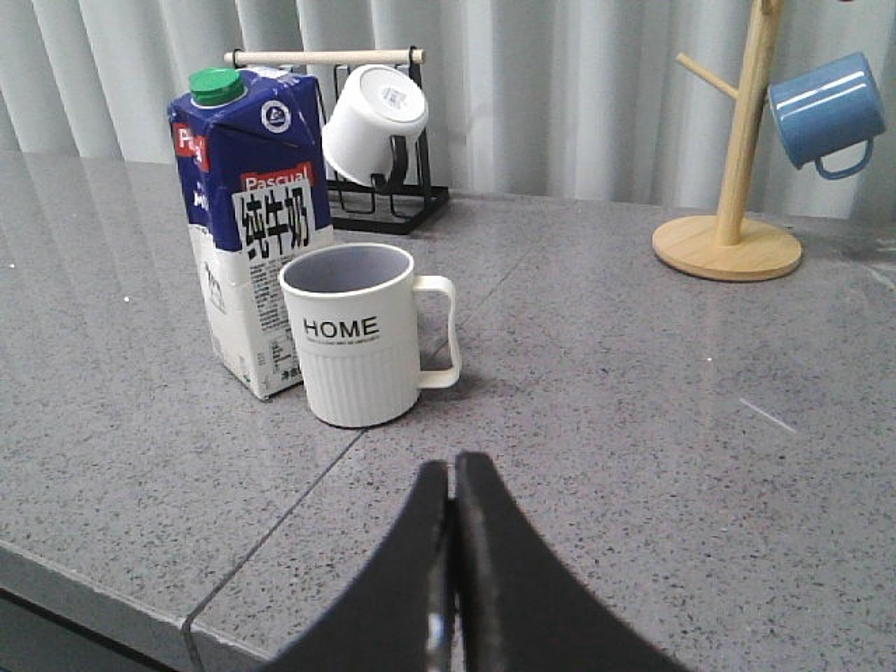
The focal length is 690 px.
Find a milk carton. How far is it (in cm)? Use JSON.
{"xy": [244, 125], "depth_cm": 39.9}
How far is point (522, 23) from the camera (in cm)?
77.7
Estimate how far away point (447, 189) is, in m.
0.82
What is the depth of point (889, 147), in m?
0.70
